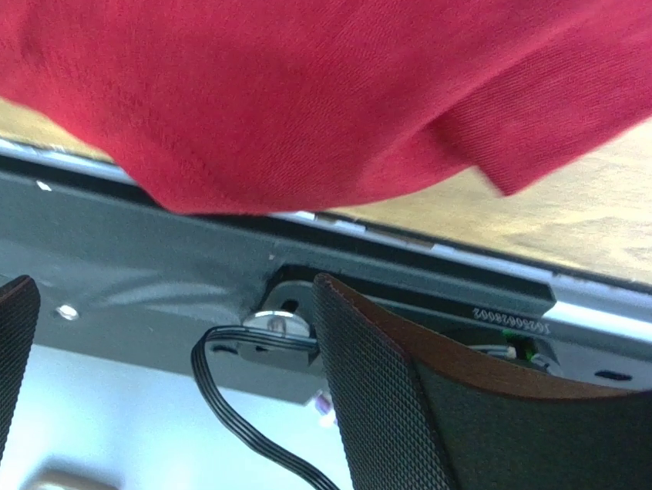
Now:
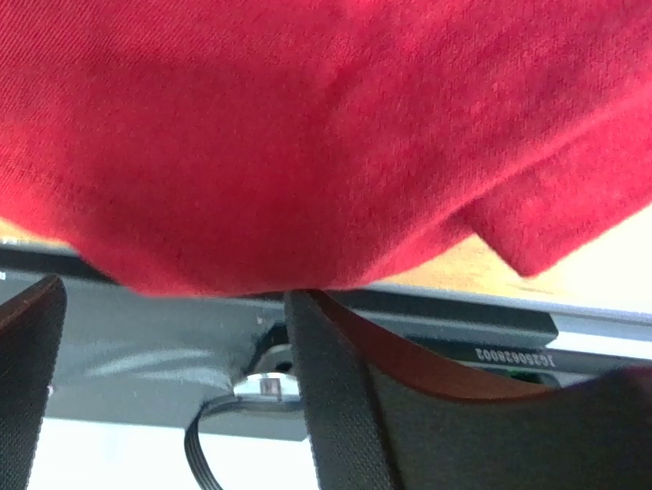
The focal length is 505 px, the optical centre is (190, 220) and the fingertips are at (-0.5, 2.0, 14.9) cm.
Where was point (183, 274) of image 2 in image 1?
[206, 184]
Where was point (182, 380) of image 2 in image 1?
[196, 317]
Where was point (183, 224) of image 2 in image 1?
[209, 136]
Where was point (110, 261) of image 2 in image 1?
[145, 171]
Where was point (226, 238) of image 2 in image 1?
[245, 147]
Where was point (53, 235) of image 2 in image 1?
[98, 143]
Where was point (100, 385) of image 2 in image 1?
[120, 316]
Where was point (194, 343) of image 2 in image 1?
[210, 278]
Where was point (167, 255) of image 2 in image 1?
[194, 166]
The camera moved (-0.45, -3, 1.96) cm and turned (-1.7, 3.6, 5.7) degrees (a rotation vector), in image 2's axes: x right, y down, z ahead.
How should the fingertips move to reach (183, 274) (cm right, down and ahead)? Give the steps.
Match in image 1: (206, 184)
Lens distortion: small
Without the rotation = (206, 184) rotated by (1.7, -3.6, -5.7) degrees = (170, 169)
Shift in y = 169 − 274 = -105 px
Pixels from centre = 169 − 220 = -51 px
Depth = (focal length × move down − pixels from centre × move ahead) / shift = (505 × (-3) − (-51) × 1.96) / (-105) = (-1515 − (-99.96)) / (-105) = -1415.04 / (-105) = 13.5 cm
Right of the camera = (x − centre x) × depth / focal length = (183 − 190) × 13.5 / 505 = -0.2 cm
Down from the camera = (y − centre y) × depth / focal length = (274 − 220) × 13.5 / 505 = 1.4 cm
Offset = (right, down, depth) − fingertips = (-0.2, 1.4, 13.5) − (-0.5, 2.0, 14.9) = (0.3, -0.6, -1.4) cm
Is that point where the fingertips would close? maybe
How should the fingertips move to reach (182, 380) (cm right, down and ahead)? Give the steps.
Match in image 1: (196, 317)
Lens distortion: small
Without the rotation = (196, 317) rotated by (1.7, -3.6, -5.7) degrees = (173, 302)
Shift in y = 302 − 380 = -78 px
Pixels from centre = 302 − 220 = 82 px
Depth = (focal length × move down − pixels from centre × move ahead) / shift = (505 × (-3) − 82 × 1.96) / (-78) = (-1515 − 160.72) / (-78) = -1675.72 / (-78) = 21.5 cm
Right of the camera = (x − centre x) × depth / focal length = (182 − 190) × 21.5 / 505 = -0.3 cm
Down from the camera = (y − centre y) × depth / focal length = (380 − 220) × 21.5 / 505 = 6.8 cm
Offset = (right, down, depth) − fingertips = (-0.3, 6.8, 21.5) − (-0.5, 2.0, 14.9) = (0.2, 4.8, 6.6) cm
Is that point where the fingertips would close? no
